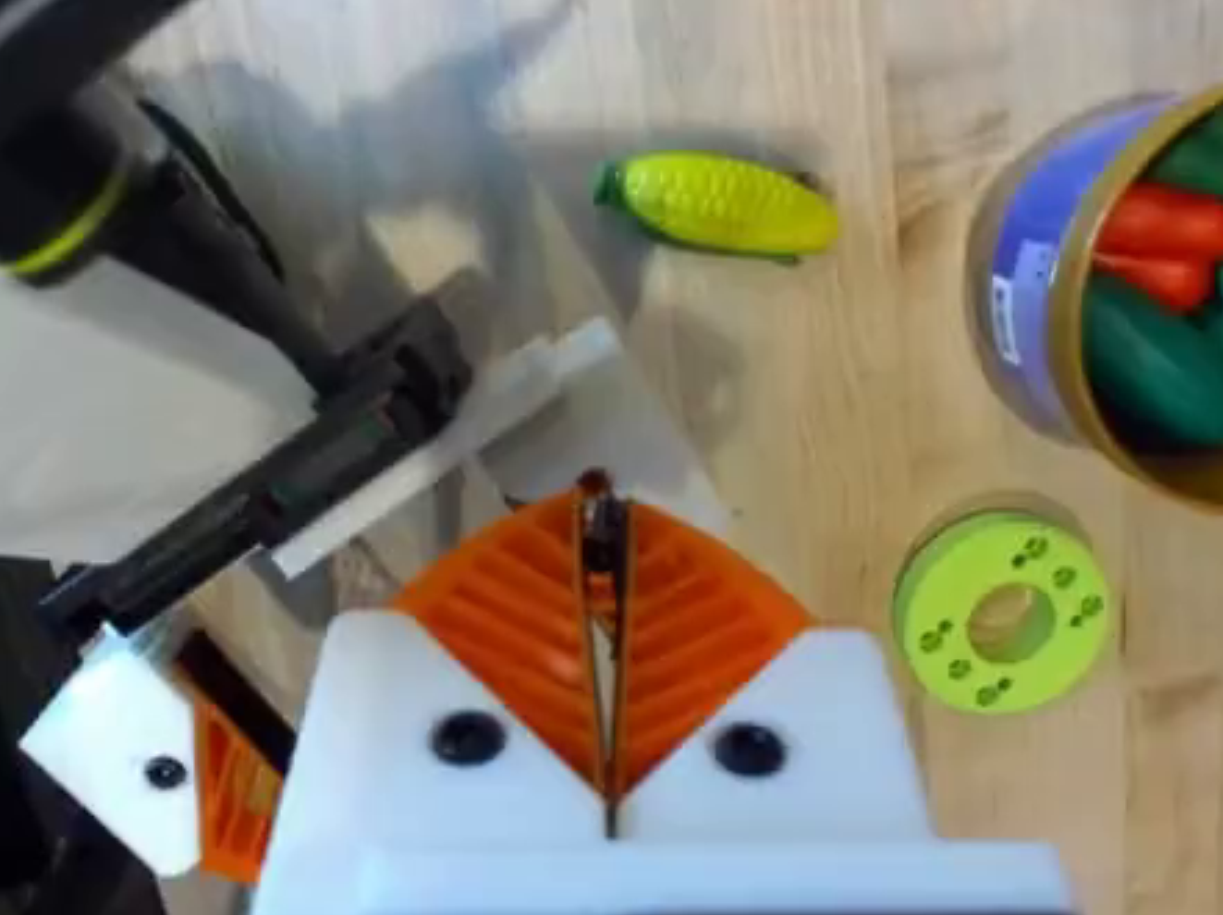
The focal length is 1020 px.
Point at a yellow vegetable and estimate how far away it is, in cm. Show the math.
Position in the image: (711, 201)
Edge pixels: (600, 179), (837, 226)
Apparent size = sqrt((837 - 600)^2 + (226 - 179)^2) = 242 px
Physical size: about 8.8 cm
Distance = focal length * physical size / apparent size = 1020 * 8.8 / 242 = 37.1 cm
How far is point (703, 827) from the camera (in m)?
0.140
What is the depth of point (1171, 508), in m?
0.435
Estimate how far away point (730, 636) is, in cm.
17.5
